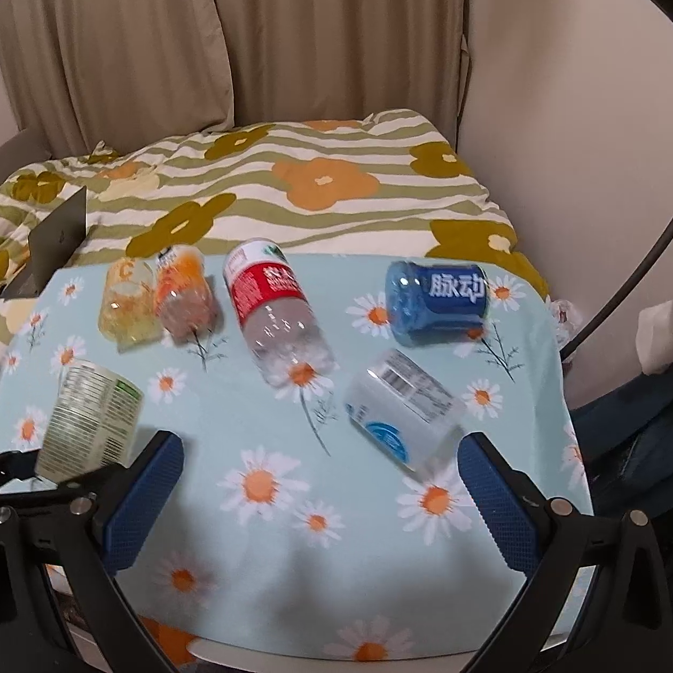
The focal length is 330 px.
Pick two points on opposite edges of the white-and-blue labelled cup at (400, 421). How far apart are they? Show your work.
Physical span ~ 6.1 cm
Edge pixels: (377, 445), (439, 381)
Apparent span = sqrt((439 - 377)**2 + (445 - 381)**2) = 89 px
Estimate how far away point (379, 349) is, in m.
0.298
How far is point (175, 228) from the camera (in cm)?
74.0
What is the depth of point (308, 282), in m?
0.351
